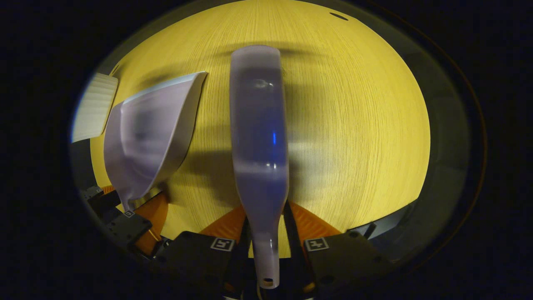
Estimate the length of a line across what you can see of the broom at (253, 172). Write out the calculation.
True span ≈ 3.8 cm
Endpoints: (234, 174), (288, 170)
Span in pixels = √((288 - 234)² + (174 - 170)²) = 54 px
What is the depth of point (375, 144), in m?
0.125
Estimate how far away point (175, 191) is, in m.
0.149
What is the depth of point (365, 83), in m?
0.113
